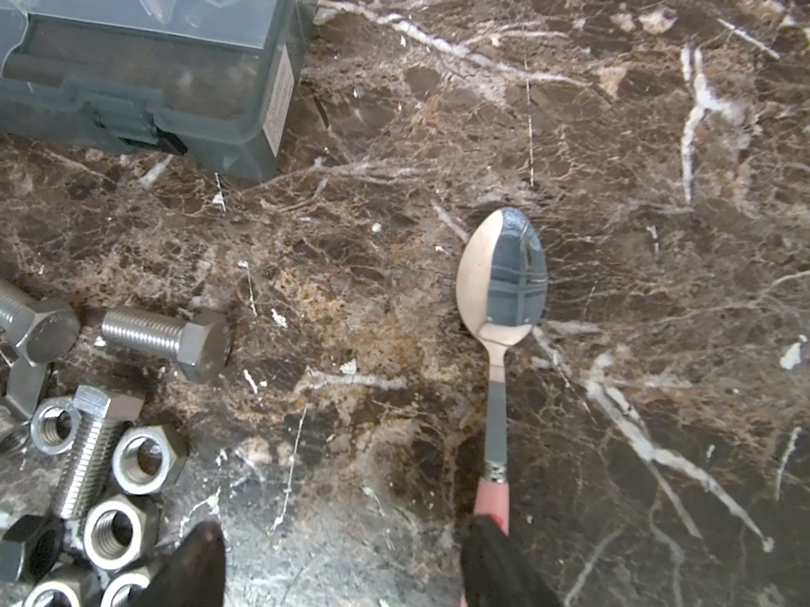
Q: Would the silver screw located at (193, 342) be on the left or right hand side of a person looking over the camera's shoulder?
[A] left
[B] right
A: A
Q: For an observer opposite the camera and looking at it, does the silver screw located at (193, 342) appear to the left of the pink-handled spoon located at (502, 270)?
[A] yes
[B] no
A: B
